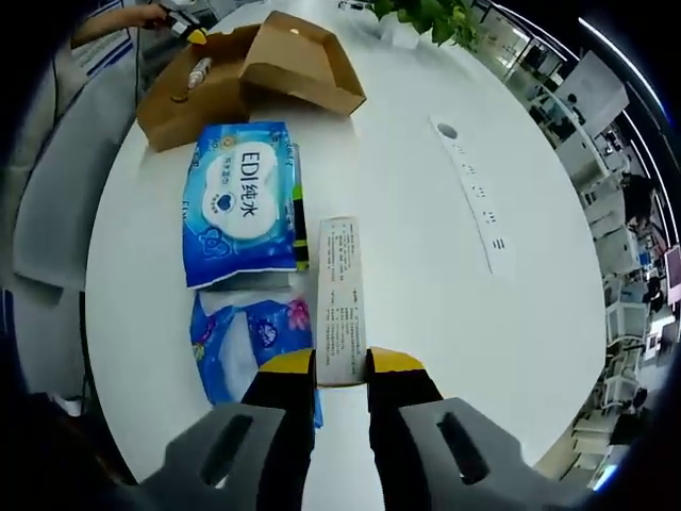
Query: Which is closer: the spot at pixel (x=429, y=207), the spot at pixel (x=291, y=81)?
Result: the spot at pixel (x=291, y=81)
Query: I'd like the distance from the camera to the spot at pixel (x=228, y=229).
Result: 18 cm
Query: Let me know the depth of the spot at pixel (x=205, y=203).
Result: 18 cm
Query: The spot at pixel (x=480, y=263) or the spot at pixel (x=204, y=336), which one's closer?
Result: the spot at pixel (x=204, y=336)
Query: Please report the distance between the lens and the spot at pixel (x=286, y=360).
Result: 9 cm
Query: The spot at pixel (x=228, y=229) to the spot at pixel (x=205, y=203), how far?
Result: 4 cm
